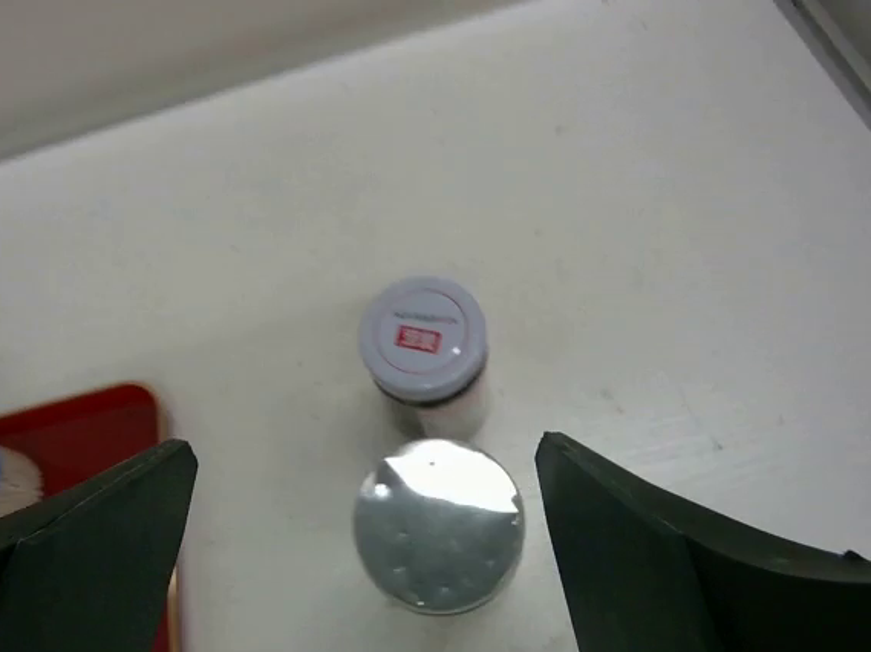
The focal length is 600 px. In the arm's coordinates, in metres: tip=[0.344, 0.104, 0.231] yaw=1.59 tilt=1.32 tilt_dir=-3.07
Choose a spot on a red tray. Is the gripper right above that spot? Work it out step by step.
Red tray: pixel (80, 435)
Where the gripper would land: (404, 504)
Offset right in the picture ≈ -0.243 m
Offset up in the picture ≈ 0.091 m
Picture right, in the arm's axes = (cos(yaw), sin(yaw)) = (cos(1.59), sin(1.59)) = (-0.019, 1.000)
Picture up, in the arm's axes = (-sin(yaw), cos(yaw)) = (-1.000, -0.019)
Move = offset right · picture right + offset up · picture up = -0.243 · (-0.019, 1.000) + 0.091 · (-1.000, -0.019) = (-0.086, -0.245) m
New position = tip + move = (0.344, 0.104) + (-0.086, -0.245) = (0.258, -0.141) m
Length of the move = √((-0.086)² + (-0.245)²) = 0.260 m
Lined up (within 0.02 m)? 0.260 ≥ 0.02, so no
